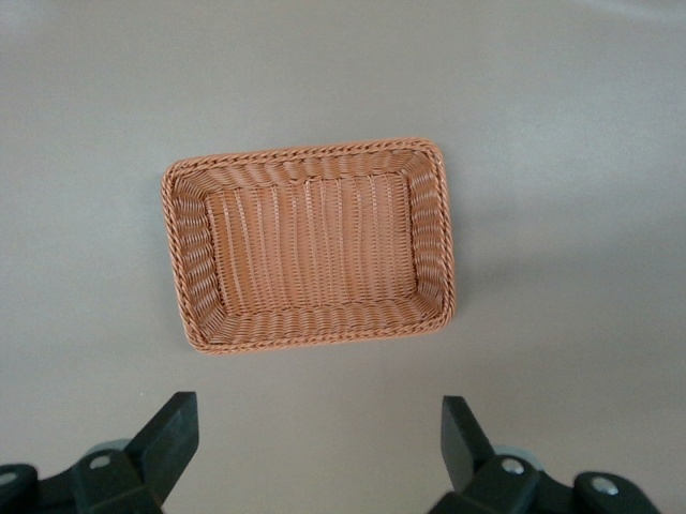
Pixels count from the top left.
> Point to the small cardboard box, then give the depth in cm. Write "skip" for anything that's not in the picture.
skip
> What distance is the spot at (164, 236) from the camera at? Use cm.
57.0 centimeters.
